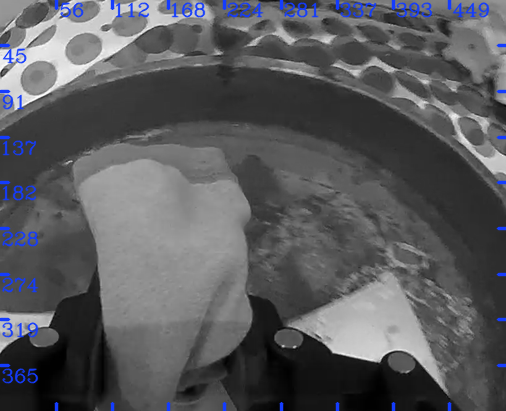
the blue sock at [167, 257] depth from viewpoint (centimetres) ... 8.5
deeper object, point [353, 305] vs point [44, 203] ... point [44, 203]
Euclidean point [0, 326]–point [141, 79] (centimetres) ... 13.4
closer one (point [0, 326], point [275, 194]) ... point [0, 326]
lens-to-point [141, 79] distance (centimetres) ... 17.8
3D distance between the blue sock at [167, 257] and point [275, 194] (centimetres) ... 11.3
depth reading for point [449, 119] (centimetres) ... 23.5
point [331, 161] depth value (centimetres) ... 20.5
